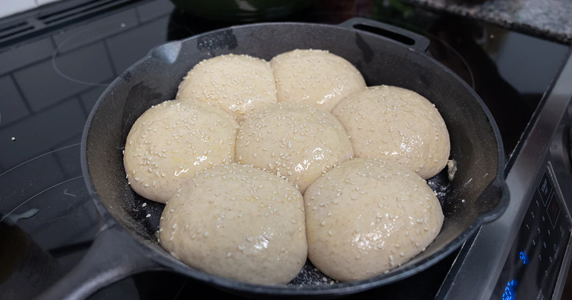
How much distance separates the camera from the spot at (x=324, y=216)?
0.322 metres, roughly.

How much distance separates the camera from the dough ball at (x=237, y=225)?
0.301 metres, roughly.

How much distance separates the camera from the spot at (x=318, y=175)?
0.364 metres, roughly.

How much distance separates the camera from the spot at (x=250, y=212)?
0.310 metres, roughly.

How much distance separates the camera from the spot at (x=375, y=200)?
0.317 metres, roughly.

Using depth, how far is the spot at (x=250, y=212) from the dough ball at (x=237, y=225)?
I get 0.014 metres.

